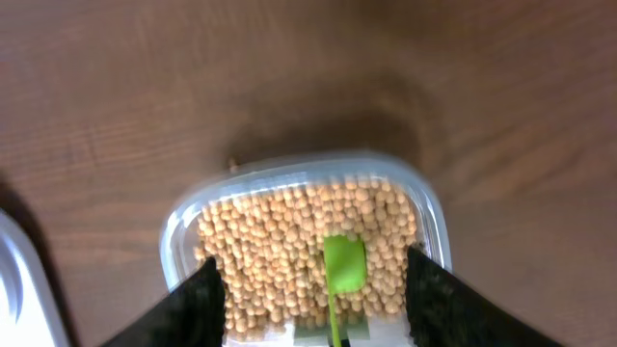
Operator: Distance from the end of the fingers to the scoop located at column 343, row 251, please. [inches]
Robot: 3.6 inches
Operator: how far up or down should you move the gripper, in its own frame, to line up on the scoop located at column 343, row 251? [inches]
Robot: 1.8 inches down
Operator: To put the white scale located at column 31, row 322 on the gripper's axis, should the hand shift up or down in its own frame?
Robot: down
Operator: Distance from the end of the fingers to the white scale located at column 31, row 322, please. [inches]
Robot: 11.7 inches
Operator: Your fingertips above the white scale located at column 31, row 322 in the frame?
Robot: yes
